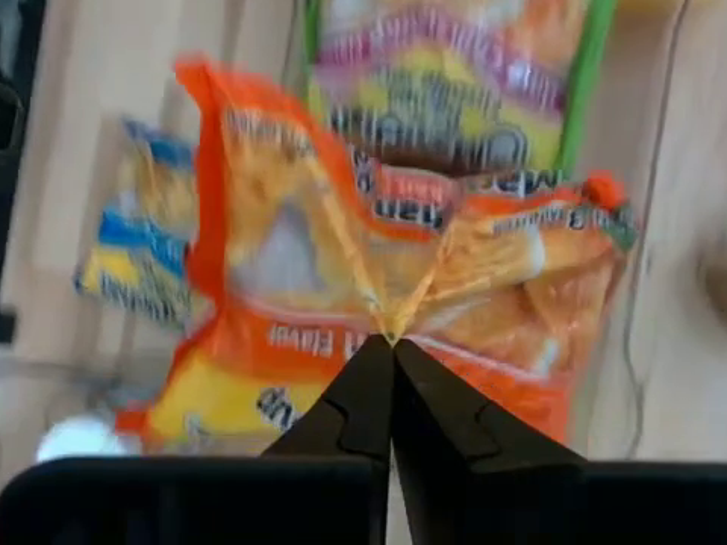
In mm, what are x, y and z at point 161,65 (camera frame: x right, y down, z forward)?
(-135, -138, 322)

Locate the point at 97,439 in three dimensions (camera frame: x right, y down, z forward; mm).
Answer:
(-114, 72, 205)

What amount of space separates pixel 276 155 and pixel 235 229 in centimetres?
2.4

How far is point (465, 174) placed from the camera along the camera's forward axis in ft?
0.741

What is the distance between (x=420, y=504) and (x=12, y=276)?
14.16 inches

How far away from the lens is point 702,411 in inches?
11.11

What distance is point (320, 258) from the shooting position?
0.131m

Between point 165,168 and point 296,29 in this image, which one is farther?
point 296,29

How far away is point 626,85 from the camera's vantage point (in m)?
0.290

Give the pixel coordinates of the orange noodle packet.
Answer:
(376,273)

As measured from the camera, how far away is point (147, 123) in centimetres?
32.2

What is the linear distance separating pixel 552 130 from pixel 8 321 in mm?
360

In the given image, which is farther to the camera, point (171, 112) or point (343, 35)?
point (171, 112)

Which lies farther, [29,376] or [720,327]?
[29,376]

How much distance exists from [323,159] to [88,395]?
0.931 feet

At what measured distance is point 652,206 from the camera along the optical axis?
0.287 m

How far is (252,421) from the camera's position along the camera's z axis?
0.135 meters

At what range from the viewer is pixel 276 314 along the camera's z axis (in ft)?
0.447
